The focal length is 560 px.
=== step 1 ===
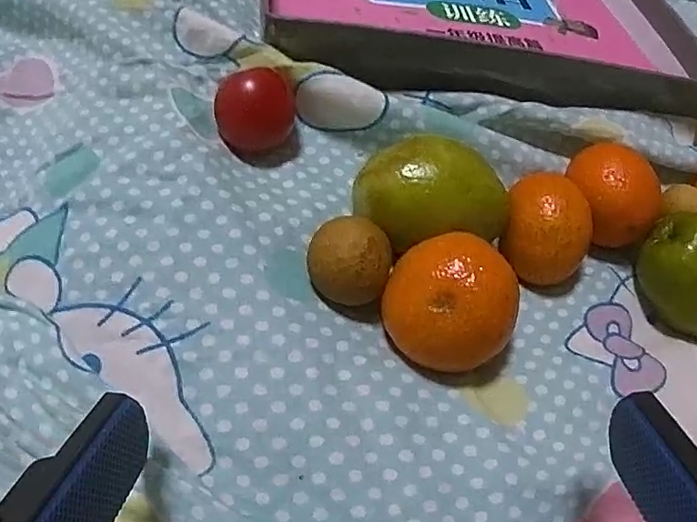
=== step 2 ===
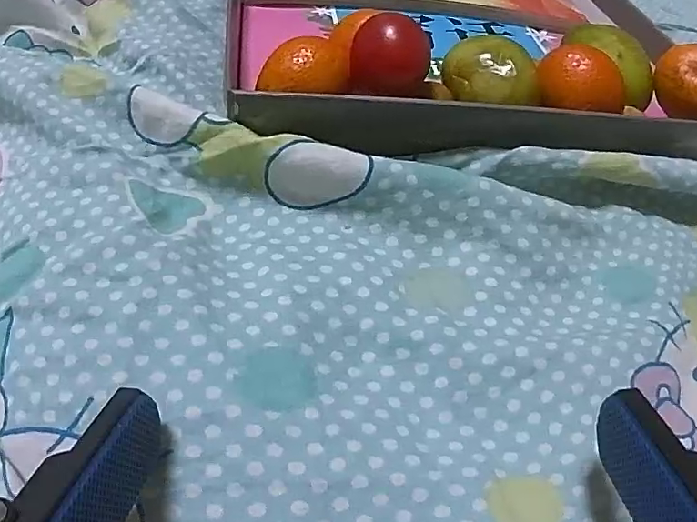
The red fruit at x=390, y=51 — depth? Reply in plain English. The camera is 0.179 metres from the red fruit at x=390, y=51.
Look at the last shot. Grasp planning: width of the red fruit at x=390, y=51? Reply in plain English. The red fruit at x=390, y=51: about 0.028 metres.
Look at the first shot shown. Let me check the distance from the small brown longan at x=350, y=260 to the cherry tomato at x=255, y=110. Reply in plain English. Estimated: 0.063 metres.
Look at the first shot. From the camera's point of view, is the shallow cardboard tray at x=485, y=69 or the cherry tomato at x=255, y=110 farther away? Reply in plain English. The shallow cardboard tray, I'd say.
